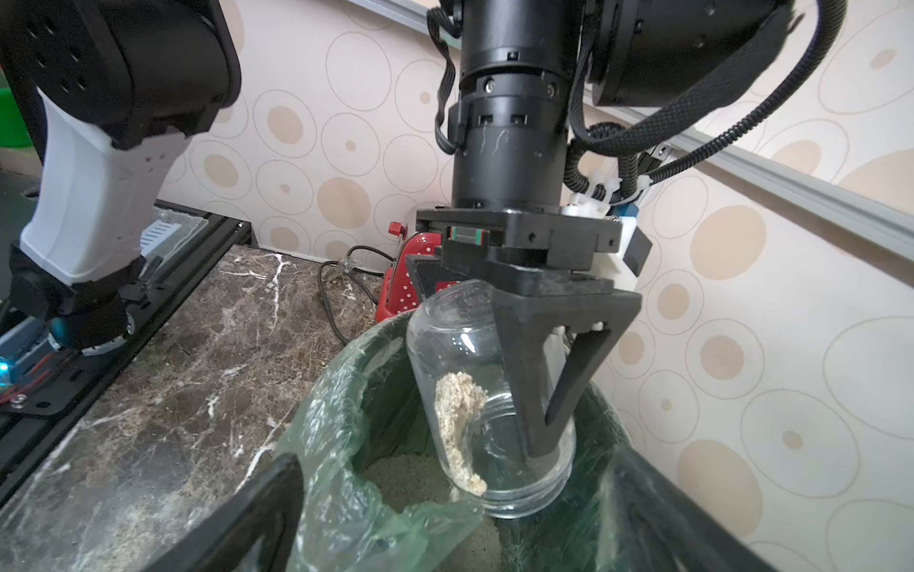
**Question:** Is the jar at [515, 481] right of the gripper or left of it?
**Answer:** Easy: right.

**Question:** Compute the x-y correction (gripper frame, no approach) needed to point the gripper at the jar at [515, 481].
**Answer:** It's 30mm right and 70mm down in the gripper's frame.

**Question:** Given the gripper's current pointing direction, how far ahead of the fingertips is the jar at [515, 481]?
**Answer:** 42mm forward.

